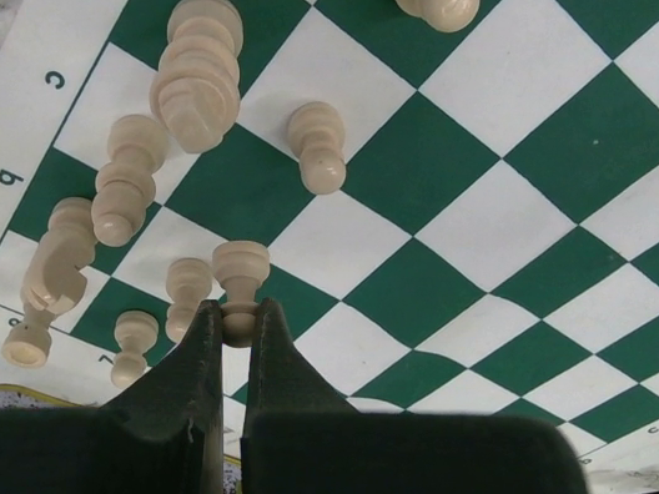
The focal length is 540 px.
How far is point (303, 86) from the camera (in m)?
0.146
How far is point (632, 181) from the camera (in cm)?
16.8
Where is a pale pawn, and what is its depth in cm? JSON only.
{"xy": [139, 142], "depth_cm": 14.5}
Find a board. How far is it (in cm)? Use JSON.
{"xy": [539, 267], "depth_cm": 19.0}
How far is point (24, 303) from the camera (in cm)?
18.2
